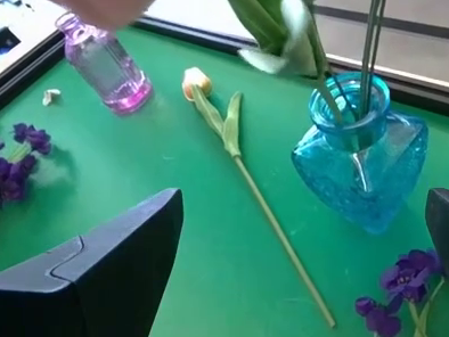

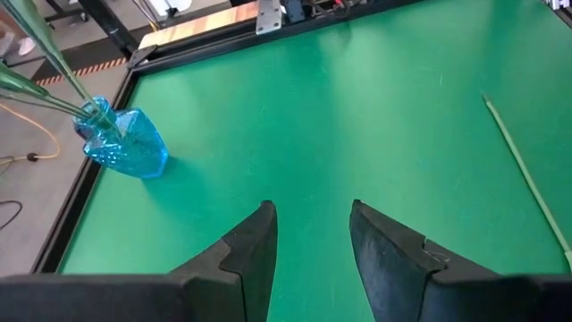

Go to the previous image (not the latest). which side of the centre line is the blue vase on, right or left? right
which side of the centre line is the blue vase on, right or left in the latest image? left
